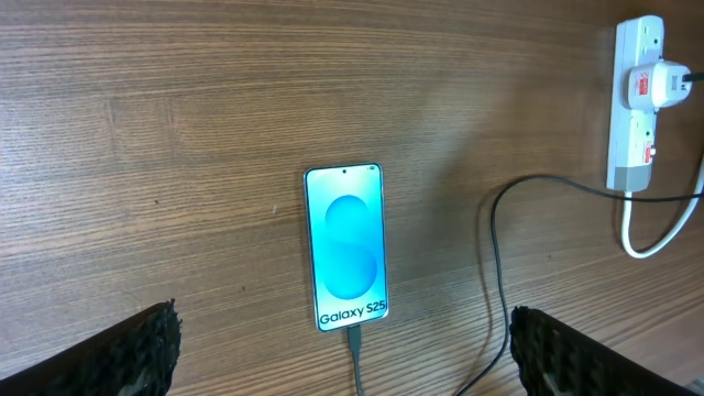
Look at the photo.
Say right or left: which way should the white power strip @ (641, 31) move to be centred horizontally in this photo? left
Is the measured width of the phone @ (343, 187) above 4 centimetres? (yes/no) yes
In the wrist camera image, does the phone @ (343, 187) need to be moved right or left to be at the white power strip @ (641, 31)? right
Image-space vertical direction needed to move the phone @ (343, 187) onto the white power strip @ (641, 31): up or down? up
